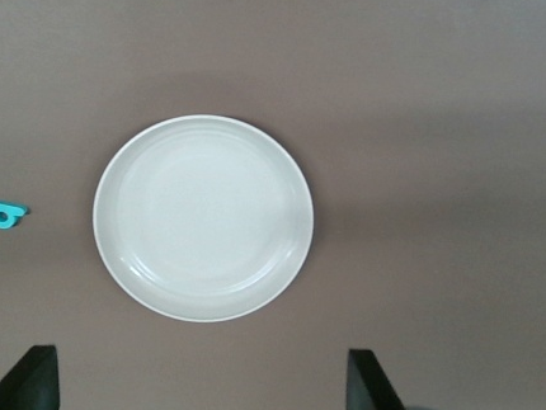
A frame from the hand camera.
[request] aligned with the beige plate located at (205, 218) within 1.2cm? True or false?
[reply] false
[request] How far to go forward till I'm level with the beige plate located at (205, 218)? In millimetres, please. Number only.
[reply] 304
